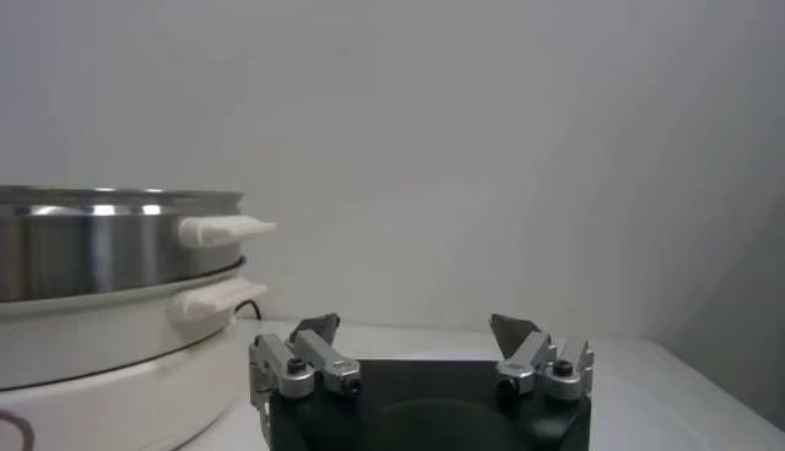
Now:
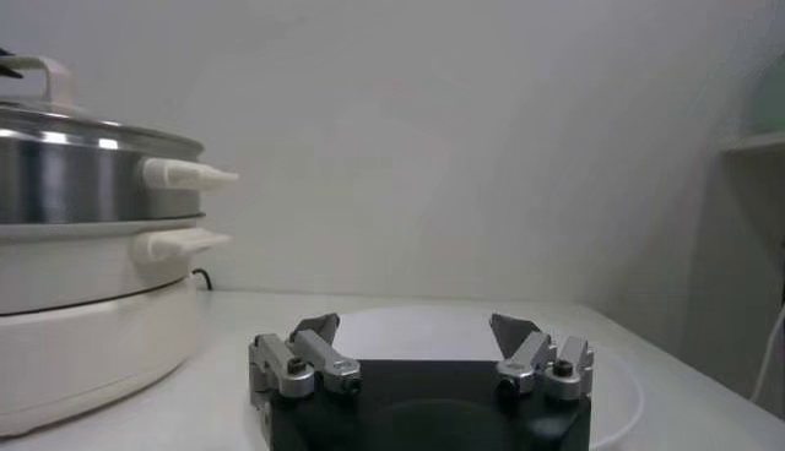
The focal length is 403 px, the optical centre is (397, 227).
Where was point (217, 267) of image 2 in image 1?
[265, 297]
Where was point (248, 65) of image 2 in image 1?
[292, 100]
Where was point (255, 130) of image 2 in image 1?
[300, 163]
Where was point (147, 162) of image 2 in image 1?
[182, 224]
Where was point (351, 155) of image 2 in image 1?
[394, 185]
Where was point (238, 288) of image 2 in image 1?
[285, 318]
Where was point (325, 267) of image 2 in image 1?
[369, 299]
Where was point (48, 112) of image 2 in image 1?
[98, 187]
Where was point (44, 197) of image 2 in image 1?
[93, 269]
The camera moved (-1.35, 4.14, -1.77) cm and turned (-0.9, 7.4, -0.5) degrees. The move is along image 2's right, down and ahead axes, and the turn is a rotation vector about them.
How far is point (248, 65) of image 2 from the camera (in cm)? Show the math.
In image 1: (292, 100)
Lens distortion: small
With the camera's turn undone = (292, 100) rotated by (0.9, -7.4, 0.5) degrees = (235, 86)
Shift in y = 86 - 65 = 21 px
Pixels from centre = 86 - 227 = -141 px
Depth = (focal length * move down - pixels from centre * move ahead) / shift = (403 * 4.14 - (-141) * (-1.77)) / 21 = (1668.42 - 249.57) / 21 = 1418.85 / 21 = 67.6 cm
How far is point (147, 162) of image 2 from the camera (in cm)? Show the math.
In image 1: (182, 224)
Lens distortion: small
With the camera's turn undone = (182, 224) rotated by (0.9, -7.4, 0.5) degrees = (110, 215)
Shift in y = 215 - 162 = 53 px
Pixels from centre = 215 - 227 = -12 px
Depth = (focal length * move down - pixels from centre * move ahead) / shift = (403 * 4.14 - (-12) * (-1.77)) / 53 = (1668.42 - 21.24) / 53 = 1647.18 / 53 = 31.1 cm
